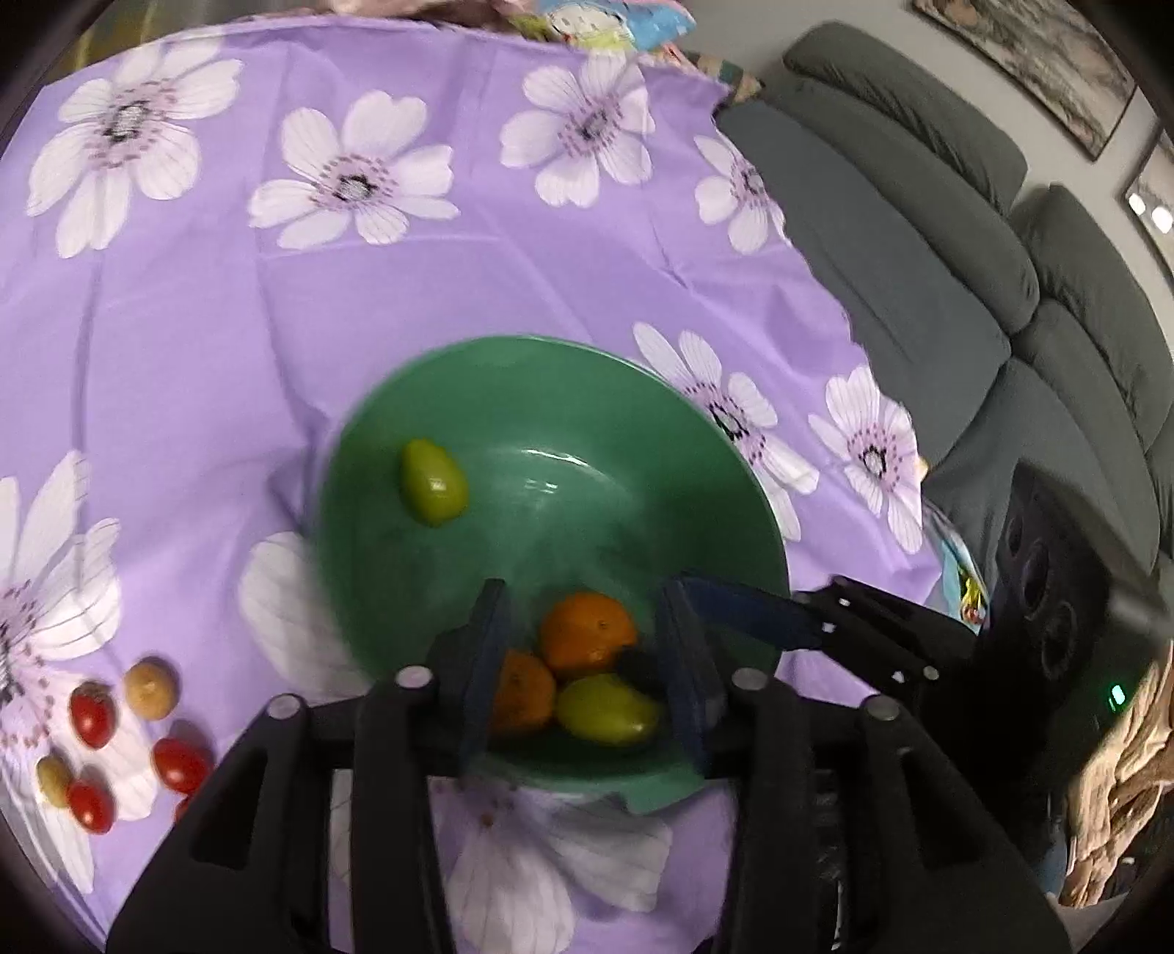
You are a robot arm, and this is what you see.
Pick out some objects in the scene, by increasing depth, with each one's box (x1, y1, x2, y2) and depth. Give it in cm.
green lemon: [555, 674, 661, 746], 14.7 cm
orange fruit: [490, 649, 556, 738], 15.8 cm
green lemon: [400, 439, 469, 527], 20.7 cm
green bowl: [316, 338, 787, 812], 27.1 cm

